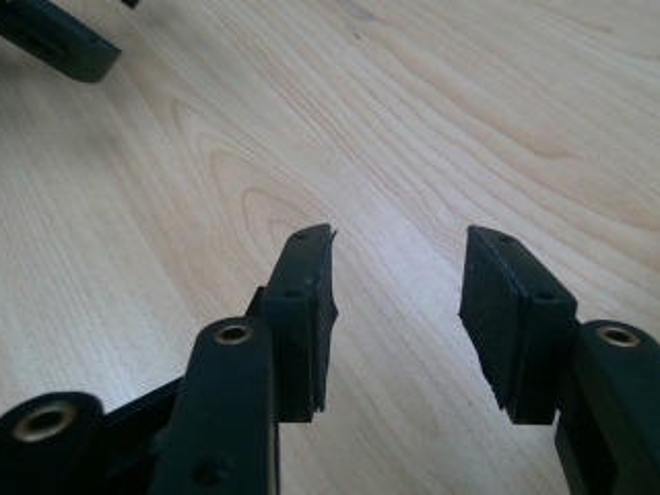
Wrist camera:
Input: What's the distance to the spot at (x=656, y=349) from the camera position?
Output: Looking through the camera, the spot at (x=656, y=349) is about 6.4 centimeters away.
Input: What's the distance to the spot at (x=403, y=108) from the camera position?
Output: Looking through the camera, the spot at (x=403, y=108) is about 22.2 centimeters away.
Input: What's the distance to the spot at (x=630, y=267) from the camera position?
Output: Looking through the camera, the spot at (x=630, y=267) is about 16.7 centimeters away.
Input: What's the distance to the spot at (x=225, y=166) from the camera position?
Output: Looking through the camera, the spot at (x=225, y=166) is about 20.9 centimeters away.
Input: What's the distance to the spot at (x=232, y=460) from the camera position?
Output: Looking through the camera, the spot at (x=232, y=460) is about 5.0 centimeters away.
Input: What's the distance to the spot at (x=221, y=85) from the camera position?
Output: Looking through the camera, the spot at (x=221, y=85) is about 24.1 centimeters away.
